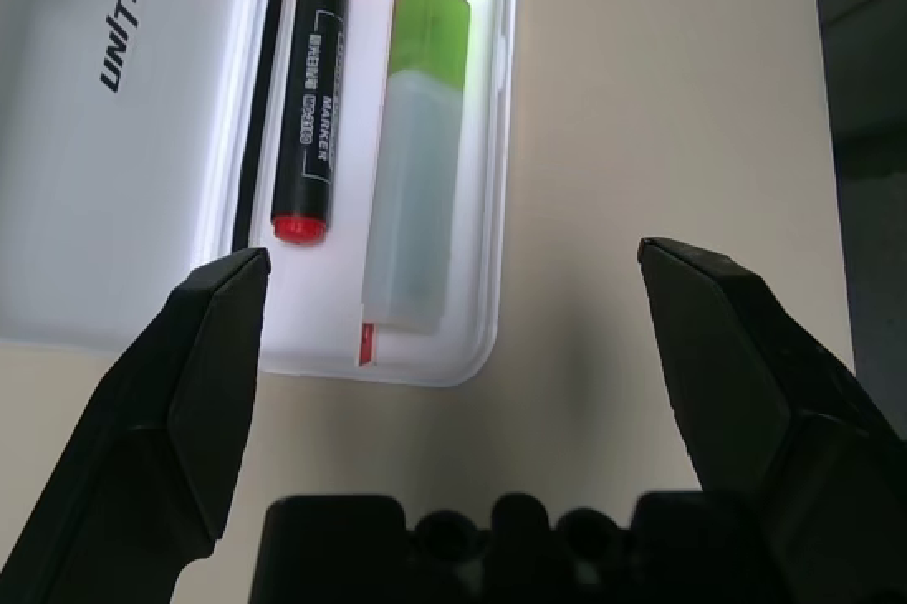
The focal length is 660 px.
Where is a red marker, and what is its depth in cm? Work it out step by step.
Pixel: (318, 37)
Edge pixels: (289, 73), (341, 79)
Size in pixels = √((341 - 289)² + (79 - 73)²) = 52 px
Real size ≈ 1.8 cm
Distance = focal length · real size / size in pixels = 660 · 1.8 / 52 = 22.8 cm
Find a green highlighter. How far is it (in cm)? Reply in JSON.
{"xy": [403, 297], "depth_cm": 19.3}
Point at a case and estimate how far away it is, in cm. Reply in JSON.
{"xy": [98, 164], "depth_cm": 17.9}
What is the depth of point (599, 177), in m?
0.201
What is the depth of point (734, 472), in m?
0.088
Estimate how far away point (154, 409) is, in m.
0.078
